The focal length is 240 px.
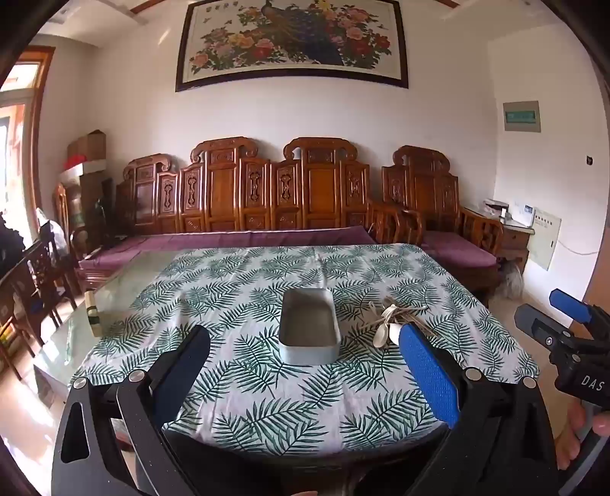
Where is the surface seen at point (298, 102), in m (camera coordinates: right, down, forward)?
(-0.046, -1.128, 1.407)

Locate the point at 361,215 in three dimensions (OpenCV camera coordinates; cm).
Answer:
(40.8, -31.6, 161.9)

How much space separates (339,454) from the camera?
27.3 centimetres

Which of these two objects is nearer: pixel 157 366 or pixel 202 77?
pixel 157 366

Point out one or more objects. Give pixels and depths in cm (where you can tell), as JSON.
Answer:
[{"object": "table", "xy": [236, 415], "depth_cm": 31.8}, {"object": "utensils", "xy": [392, 321]}, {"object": "carved wooden bench", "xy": [266, 199], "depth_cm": 157.9}, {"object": "grey tray", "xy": [309, 327], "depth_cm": 53.6}]

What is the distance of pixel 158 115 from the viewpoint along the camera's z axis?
1353 mm

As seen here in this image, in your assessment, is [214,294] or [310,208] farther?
[310,208]

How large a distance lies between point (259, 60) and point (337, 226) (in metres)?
1.408

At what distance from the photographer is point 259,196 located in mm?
1574

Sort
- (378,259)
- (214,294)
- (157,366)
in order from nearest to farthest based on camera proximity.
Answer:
1. (157,366)
2. (214,294)
3. (378,259)

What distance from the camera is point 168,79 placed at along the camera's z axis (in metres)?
1.233

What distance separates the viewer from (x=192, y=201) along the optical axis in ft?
5.120

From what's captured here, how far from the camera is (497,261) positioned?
114.6cm

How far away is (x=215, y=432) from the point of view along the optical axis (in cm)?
28.2

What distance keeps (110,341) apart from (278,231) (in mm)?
1241

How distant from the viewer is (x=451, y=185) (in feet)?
5.151

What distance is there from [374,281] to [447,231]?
1309 mm

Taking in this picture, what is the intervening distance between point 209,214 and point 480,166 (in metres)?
2.341
